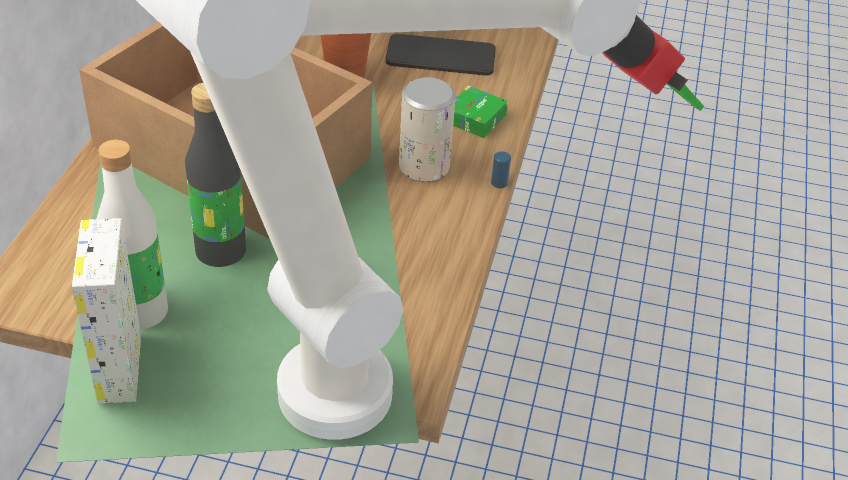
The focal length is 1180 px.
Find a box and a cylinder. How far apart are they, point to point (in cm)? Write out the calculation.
Box: at (478, 111), depth ≈ 158.3 cm
Cylinder: at (501, 169), depth ≈ 148.3 cm
Gap across the image ≈ 8.8 cm
Depth gap = 158.3 − 148.3 = 10.0 cm
Distance = √(gap across the image² + depth gap²) = √(8.8² + 10.0²) = 13.3 cm
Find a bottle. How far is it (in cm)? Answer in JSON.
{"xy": [214, 188], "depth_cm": 129.4}
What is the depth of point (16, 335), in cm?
129.7
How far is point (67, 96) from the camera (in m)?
1.993
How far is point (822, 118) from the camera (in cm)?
301.7
